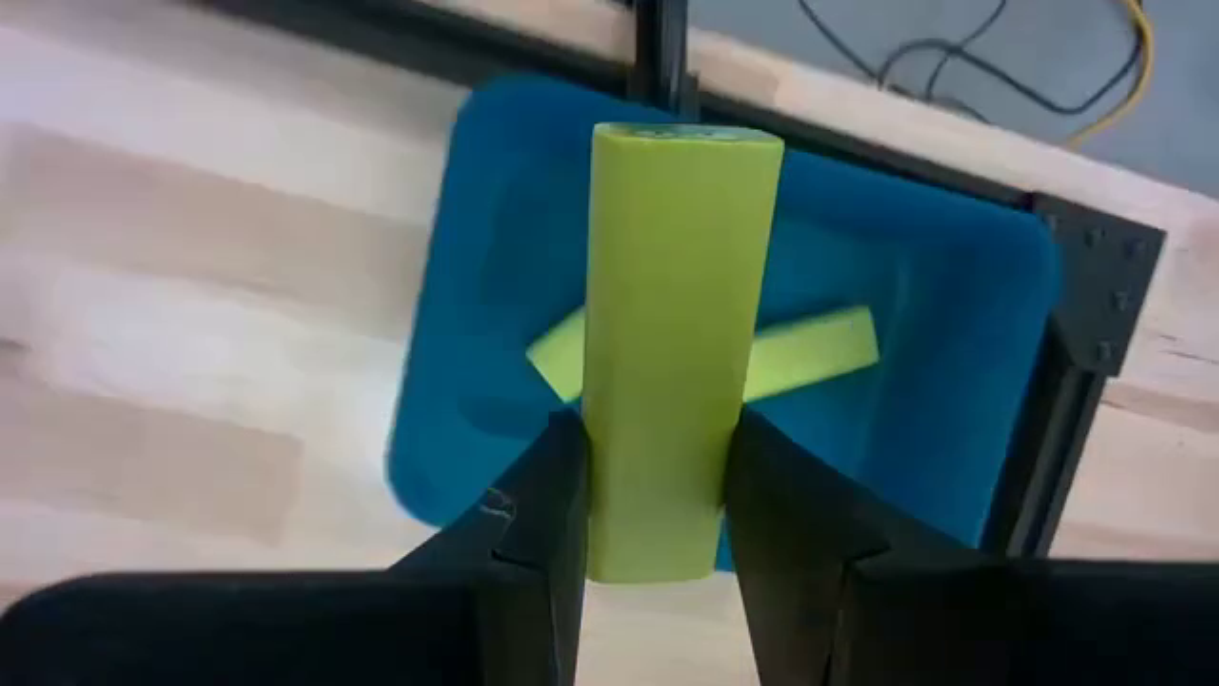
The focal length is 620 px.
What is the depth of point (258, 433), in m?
0.228
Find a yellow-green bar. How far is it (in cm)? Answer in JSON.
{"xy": [682, 178], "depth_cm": 7.8}
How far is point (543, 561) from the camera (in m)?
0.060
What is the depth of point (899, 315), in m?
0.247
